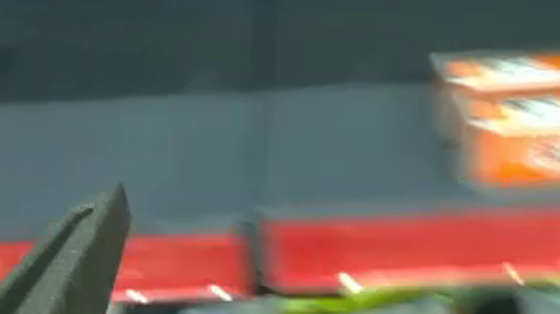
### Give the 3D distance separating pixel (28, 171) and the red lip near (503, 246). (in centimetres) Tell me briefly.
About 31.5 centimetres, straight-line.

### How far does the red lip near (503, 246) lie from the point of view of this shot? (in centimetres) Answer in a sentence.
It's 37.5 centimetres away.

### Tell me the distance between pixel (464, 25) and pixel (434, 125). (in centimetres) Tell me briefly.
Roughly 15.8 centimetres in a straight line.

